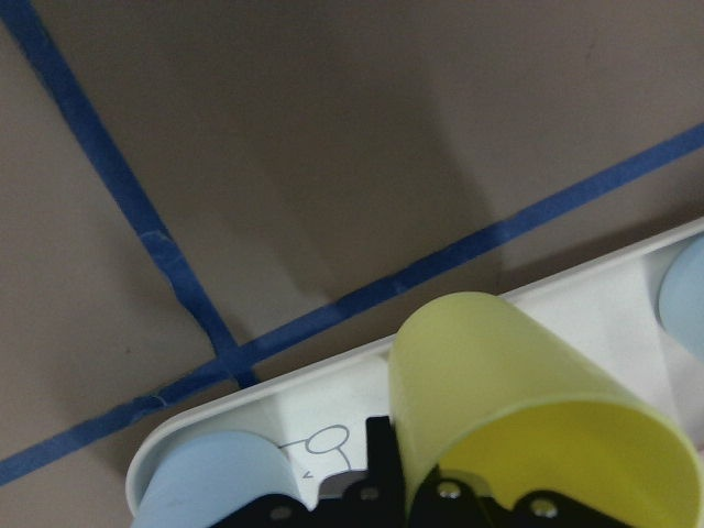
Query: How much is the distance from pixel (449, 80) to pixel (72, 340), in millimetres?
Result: 164 millimetres
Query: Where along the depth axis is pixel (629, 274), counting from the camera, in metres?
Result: 0.216 metres
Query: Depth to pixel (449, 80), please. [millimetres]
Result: 181 millimetres
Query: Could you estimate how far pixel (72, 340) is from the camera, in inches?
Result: 7.2 inches
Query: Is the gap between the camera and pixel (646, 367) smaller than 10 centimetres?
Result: nope
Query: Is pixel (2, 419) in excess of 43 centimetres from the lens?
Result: nope
